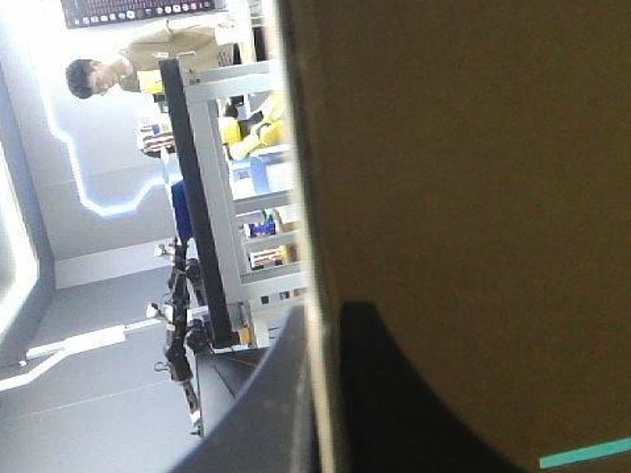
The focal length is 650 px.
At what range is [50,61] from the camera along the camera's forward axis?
15.281 ft

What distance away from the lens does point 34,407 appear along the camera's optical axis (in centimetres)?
389.5

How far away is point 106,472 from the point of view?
3356mm

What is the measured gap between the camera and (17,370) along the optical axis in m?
2.143

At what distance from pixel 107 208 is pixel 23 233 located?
2.048 feet

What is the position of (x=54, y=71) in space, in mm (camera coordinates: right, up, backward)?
(-1880, 1192, -4682)

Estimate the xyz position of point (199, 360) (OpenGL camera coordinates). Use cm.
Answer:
(-31.1, -33.1, -180.3)

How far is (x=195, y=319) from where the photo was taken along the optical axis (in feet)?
6.435

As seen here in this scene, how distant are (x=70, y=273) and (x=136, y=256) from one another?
1.646 feet

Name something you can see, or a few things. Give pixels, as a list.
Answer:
- wall [518, 160]

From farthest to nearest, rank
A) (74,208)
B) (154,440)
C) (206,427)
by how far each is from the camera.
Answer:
(74,208), (154,440), (206,427)

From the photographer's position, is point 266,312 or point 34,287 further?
point 34,287

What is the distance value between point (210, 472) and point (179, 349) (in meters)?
1.856

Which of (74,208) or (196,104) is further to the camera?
(74,208)

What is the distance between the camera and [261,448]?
0.246ft

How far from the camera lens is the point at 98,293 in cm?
498.0

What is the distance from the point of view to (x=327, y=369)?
100 millimetres
